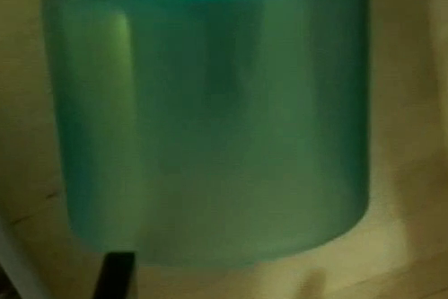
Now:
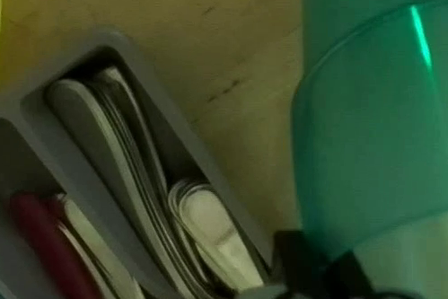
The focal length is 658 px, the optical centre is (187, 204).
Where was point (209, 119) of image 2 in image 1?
[44, 219]
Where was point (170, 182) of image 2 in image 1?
out of view
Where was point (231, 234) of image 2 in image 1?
out of view
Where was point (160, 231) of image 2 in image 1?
out of view
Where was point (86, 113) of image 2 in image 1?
out of view
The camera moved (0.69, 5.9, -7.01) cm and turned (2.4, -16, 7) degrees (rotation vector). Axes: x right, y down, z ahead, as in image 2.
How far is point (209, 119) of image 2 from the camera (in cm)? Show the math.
Match in image 1: (44, 219)
Lens distortion: small
With the camera's turn undone = (44, 219) rotated by (-2.4, 16, -7) degrees = (234, 252)
Parallax in y = 252 − 119 = 133 px
Pixels from centre = 252 − 204 = 48 px
Depth = (focal length × move down − pixels from centre × move ahead) ÷ parallax = (658 × 5.9 − 48 × (-7.01)) ÷ 133 = (3882.2 − (-336.48)) ÷ 133 = 4218.68 ÷ 133 = 31.7 cm
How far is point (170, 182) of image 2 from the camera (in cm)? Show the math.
Match in image 1: out of view, so can't triangulate
Depth ≈ 32.9 cm
